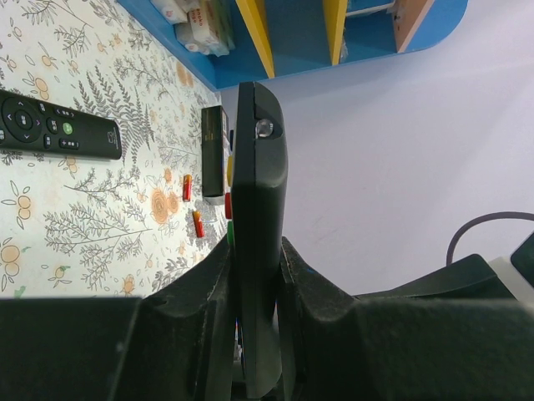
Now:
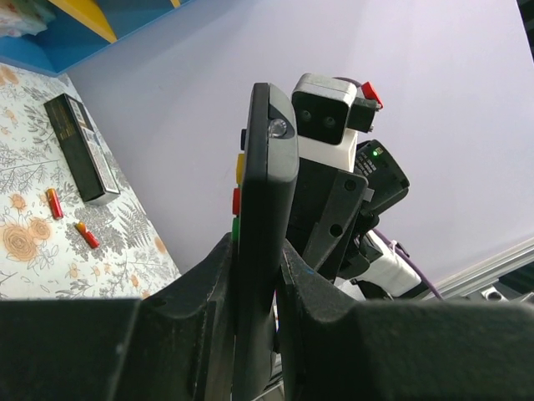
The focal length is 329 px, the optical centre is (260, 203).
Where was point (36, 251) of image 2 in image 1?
[166, 219]
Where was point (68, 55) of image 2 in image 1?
[231, 78]
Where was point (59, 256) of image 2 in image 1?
[177, 231]
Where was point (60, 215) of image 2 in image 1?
[188, 199]
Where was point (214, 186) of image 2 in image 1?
[304, 227]
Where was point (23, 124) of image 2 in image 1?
[186, 119]
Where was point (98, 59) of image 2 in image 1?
hidden
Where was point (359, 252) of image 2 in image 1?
hidden
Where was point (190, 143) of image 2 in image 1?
[297, 181]
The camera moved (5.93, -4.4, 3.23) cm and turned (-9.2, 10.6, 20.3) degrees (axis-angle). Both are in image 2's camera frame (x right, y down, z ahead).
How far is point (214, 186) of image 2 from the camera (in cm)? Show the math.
Same point in image 1: (304, 227)
Lens distortion: small
Corrected for the turn = (304, 227) rotated by (9.2, -10.6, -20.3) degrees = (240, 169)
Shift in x = 240 - 214 = 26 px
Pixels from centre = 240 - 260 = -20 px
Depth = (focal length × move right - pixels from centre × move ahead) / shift = (329 × 5.93 - (-20) × 3.23) / 26 = (1950.97 - (-64.6)) / 26 = 2015.57 / 26 = 77.5 cm
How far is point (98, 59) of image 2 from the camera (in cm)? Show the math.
Same point in image 1: hidden, so can't triangulate
Depth ≈ 71.0 cm
